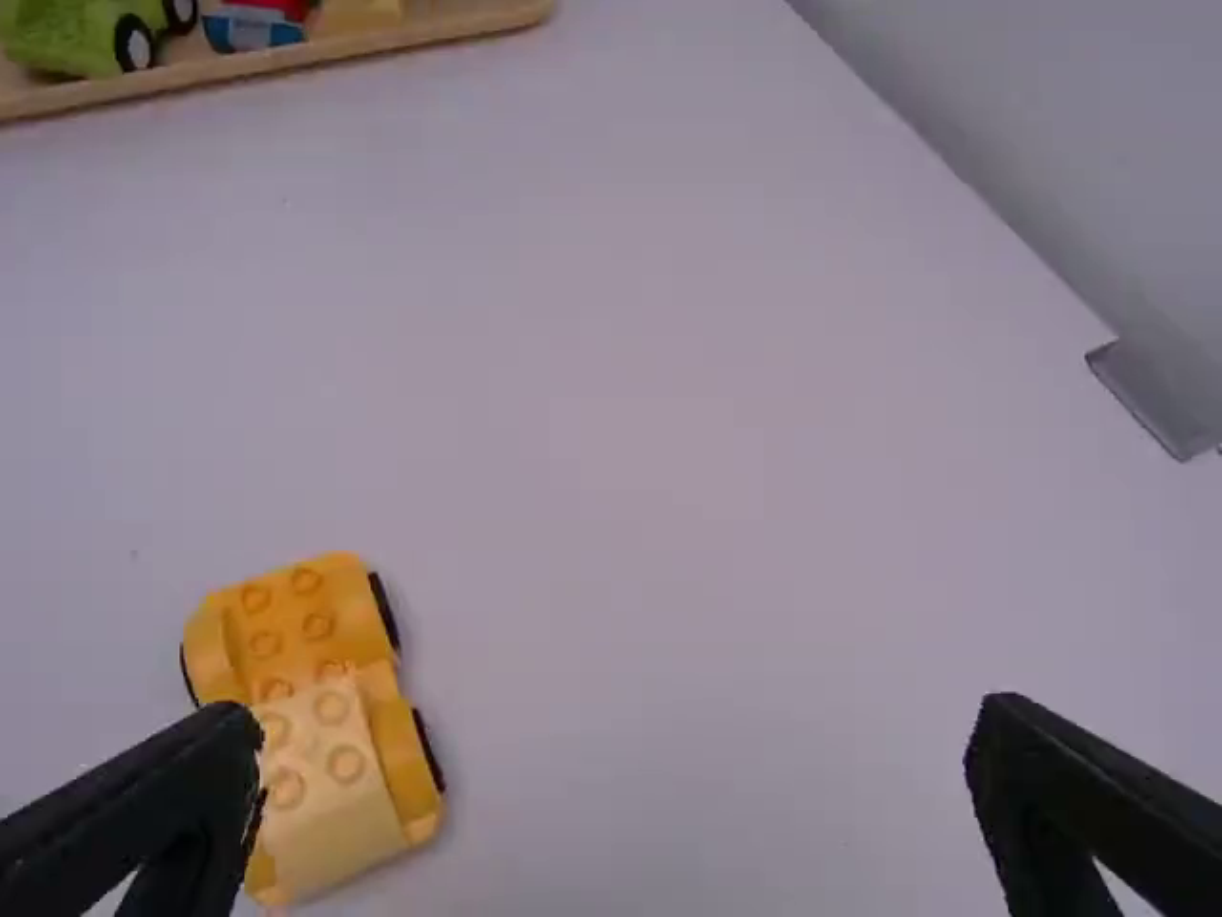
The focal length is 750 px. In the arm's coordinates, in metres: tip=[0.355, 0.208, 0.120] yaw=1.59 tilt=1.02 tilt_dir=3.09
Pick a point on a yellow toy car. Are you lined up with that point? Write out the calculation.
Yellow toy car: pixel (294, 644)
Going straight down, the gripper lands at: (559, 854)
Error right in the image ≈ -0.086 m
Error up in the image ≈ 0.056 m
Image right, in the arm's axes = (cos(yaw), sin(yaw)) = (cos(1.59), sin(1.59)) = (-0.019, 1.000)
Image up, in the arm's axes = (-sin(yaw), cos(yaw)) = (-1.000, -0.019)
Move = error right × image right + error up × image up = -0.086 × (-0.019, 1.000) + 0.056 × (-1.000, -0.019) = (-0.054, -0.087) m
Goal = tip + move = (0.355, 0.208) + (-0.054, -0.087) = (0.301, 0.121) m
Length of the move = √((-0.054)² + (-0.087)²) = 0.102 m
Lined up (within 0.02 m)? 0.102 ≥ 0.02, so no
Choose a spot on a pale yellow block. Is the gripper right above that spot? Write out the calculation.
Pale yellow block: pixel (333, 826)
Going straight down, the gripper lands at: (559, 854)
Error right in the image ≈ -0.061 m
Error up in the image ≈ 0.003 m
Image right, in the arm's axes = (cos(yaw), sin(yaw)) = (cos(1.59), sin(1.59)) = (-0.019, 1.000)
Image up, in the arm's axes = (-sin(yaw), cos(yaw)) = (-1.000, -0.019)
Move = error right × image right + error up × image up = -0.061 × (-0.019, 1.000) + 0.003 × (-1.000, -0.019) = (-0.002, -0.061) m
Goal = tip + move = (0.355, 0.208) + (-0.002, -0.061) = (0.353, 0.147) m
Length of the move = √((-0.002)² + (-0.061)²) = 0.061 m
Lined up (within 0.02 m)? 0.061 ≥ 0.02, so no
